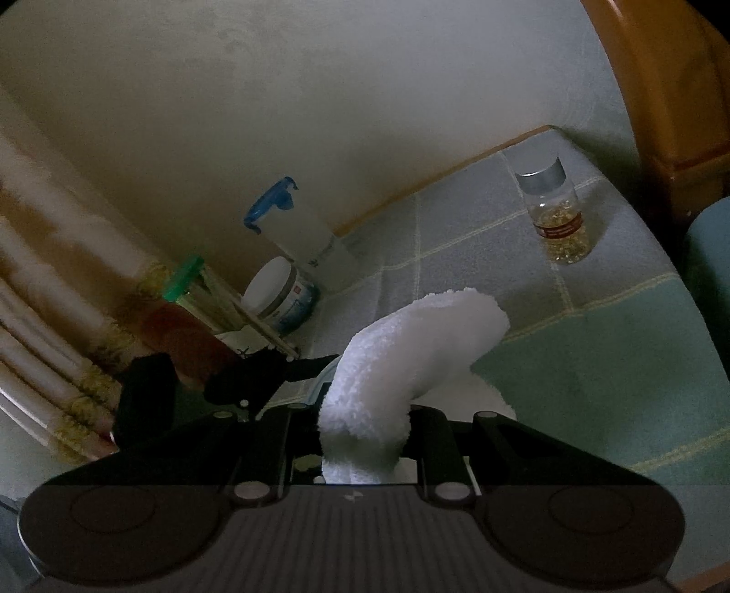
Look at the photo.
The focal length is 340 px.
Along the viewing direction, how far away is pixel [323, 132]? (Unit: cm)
48.1 centimetres

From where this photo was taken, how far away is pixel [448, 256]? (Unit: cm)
35.8 centimetres

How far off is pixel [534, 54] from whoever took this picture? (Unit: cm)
32.2 centimetres

